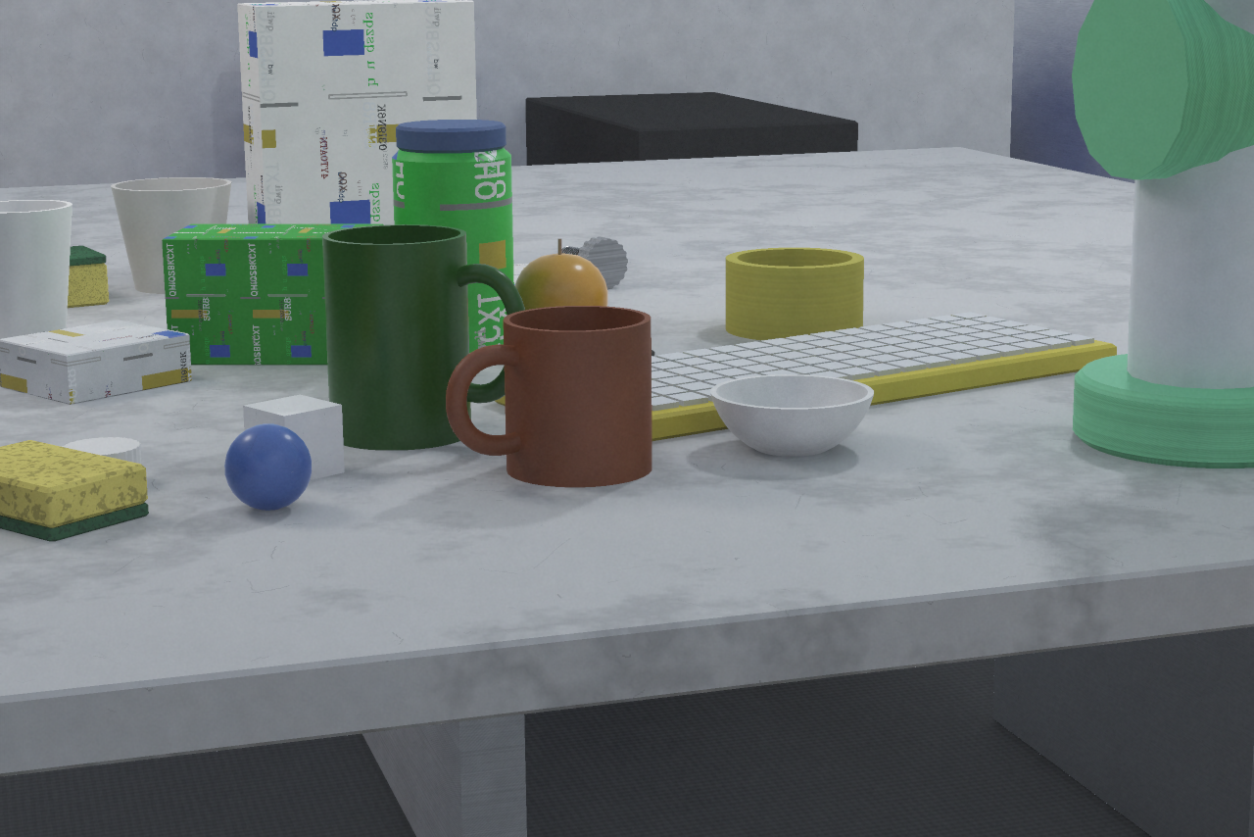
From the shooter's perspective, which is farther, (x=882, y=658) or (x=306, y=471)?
(x=306, y=471)

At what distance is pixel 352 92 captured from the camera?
5.216ft

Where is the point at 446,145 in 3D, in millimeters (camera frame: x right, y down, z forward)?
(-109, -165, 1293)

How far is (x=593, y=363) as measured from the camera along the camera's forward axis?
1010 mm

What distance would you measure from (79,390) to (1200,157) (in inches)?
24.65

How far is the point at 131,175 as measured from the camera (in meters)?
4.120

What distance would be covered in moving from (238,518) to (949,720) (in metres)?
2.456

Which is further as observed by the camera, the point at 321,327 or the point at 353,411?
the point at 321,327

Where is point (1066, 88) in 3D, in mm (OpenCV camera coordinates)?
(602, -452, 2930)

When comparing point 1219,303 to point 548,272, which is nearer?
point 1219,303

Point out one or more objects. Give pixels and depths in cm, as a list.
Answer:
- bowl (792,423): 105.4 cm
- sponge (67,490): 94.1 cm

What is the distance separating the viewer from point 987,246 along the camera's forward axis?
177.5 centimetres

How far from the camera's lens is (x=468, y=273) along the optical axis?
43.16 inches

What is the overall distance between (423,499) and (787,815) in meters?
2.038

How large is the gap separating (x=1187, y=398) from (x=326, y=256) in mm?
438

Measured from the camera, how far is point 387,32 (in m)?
1.591

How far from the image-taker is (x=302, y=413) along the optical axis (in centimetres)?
103.2

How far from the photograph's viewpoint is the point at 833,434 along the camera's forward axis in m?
1.065
